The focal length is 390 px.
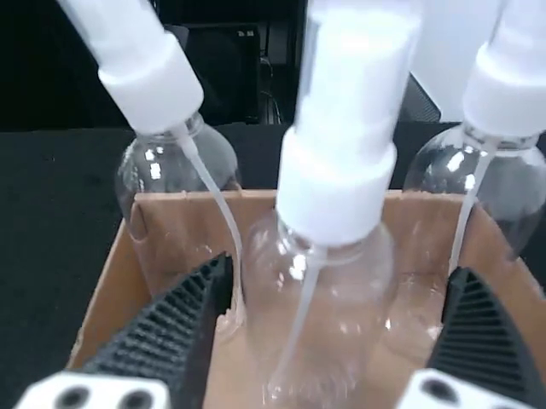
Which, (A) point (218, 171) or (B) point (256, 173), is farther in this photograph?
(B) point (256, 173)

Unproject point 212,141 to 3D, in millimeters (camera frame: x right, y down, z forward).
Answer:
(-20, -21, 133)

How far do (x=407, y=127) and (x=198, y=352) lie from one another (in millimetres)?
246

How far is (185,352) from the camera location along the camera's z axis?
0.290ft

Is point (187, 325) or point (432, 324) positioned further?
point (432, 324)

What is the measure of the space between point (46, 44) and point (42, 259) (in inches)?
16.86

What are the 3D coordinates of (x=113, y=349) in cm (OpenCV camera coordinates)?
(-3.5, 3.3, 8.6)

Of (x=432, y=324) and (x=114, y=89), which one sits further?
(x=432, y=324)

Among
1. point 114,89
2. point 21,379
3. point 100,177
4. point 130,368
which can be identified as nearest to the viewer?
point 130,368

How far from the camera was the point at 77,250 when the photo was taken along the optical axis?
0.21 metres

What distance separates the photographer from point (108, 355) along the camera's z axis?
8.4cm

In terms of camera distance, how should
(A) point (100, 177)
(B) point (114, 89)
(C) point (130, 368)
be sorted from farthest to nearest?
1. (A) point (100, 177)
2. (B) point (114, 89)
3. (C) point (130, 368)

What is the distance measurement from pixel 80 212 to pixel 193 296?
150 millimetres

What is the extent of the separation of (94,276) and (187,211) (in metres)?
0.09

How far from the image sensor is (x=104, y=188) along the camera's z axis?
0.783ft

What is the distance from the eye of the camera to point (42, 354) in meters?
0.17

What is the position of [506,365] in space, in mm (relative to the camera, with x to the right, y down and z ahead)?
(49, 34, 80)

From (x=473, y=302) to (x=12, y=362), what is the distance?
0.18 m

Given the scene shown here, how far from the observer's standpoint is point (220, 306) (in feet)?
0.38

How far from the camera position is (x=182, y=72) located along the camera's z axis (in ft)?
0.38

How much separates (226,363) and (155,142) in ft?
0.34

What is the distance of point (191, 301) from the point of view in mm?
103

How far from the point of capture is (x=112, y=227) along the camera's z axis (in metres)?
0.22
